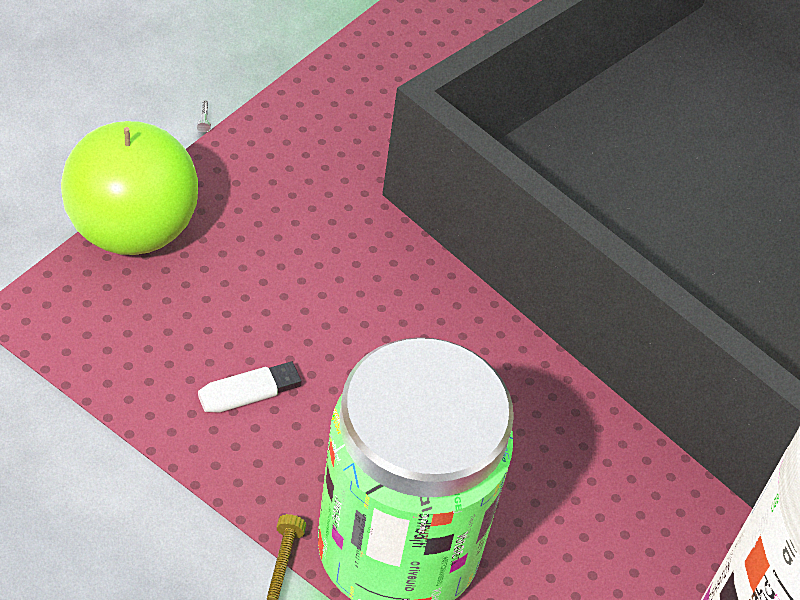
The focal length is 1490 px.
In this photo, does the bolt located at 288,532 lie less than 1500 millimetres from the point the shot was taken from? Reply YES or NO.
YES

Between the jar located at 414,471 and the plug located at 249,387, which is nearer the lens?
the jar

From where this photo was taken, how far away is the surface at 474,453? In millimeters, please.
537 millimetres

How far is the surface at 96,582 from where the picture was taken? In millimeters, please.
610 millimetres

distance from camera to the surface at 570,215? In millimeters, please.
659 millimetres

Guess how far the surface at 722,113 is from the lens. In millimeters, please.
815 millimetres

Distance of the surface at 321,450 from the lens? In millimeters, please.
659 millimetres

